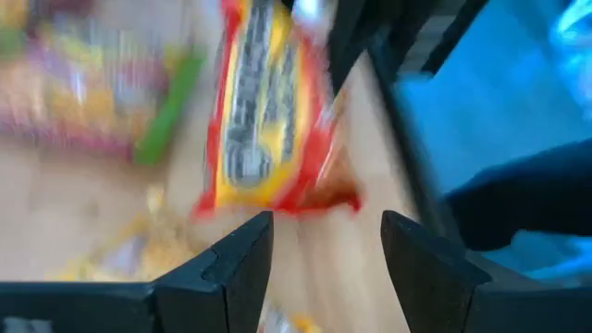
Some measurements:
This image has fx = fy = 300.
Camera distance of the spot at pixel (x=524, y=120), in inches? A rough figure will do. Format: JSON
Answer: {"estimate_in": 58}
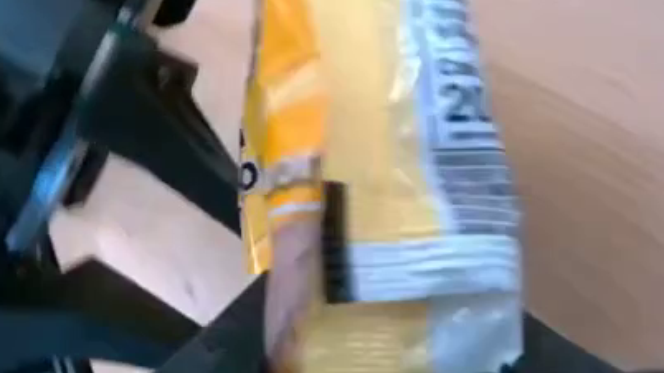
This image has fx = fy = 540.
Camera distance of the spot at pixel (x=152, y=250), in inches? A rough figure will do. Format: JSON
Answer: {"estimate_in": 10}
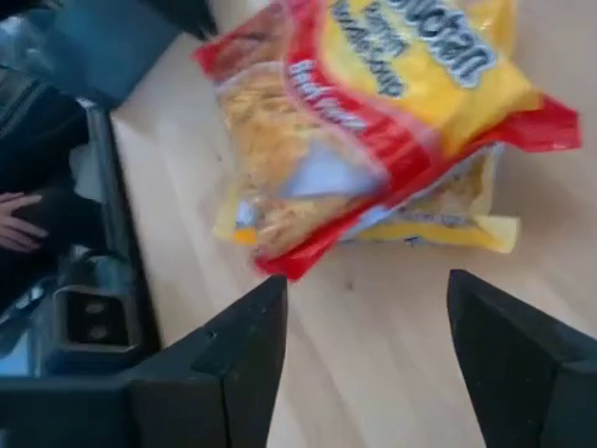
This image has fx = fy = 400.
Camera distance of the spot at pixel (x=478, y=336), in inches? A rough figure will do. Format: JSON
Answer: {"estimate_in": 3}
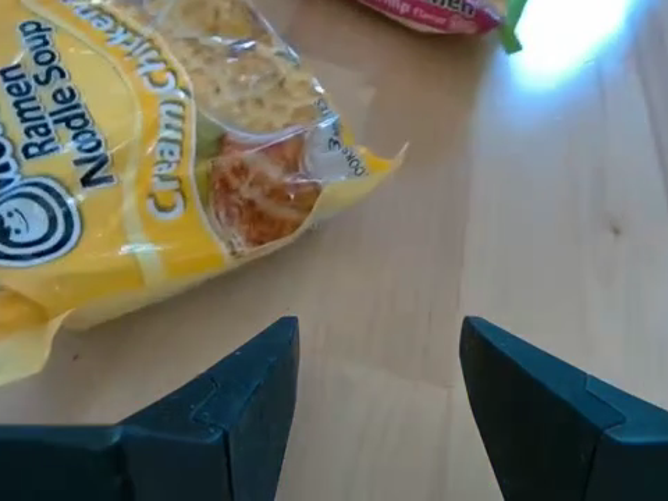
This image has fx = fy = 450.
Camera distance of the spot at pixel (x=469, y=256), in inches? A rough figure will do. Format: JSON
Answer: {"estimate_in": 7}
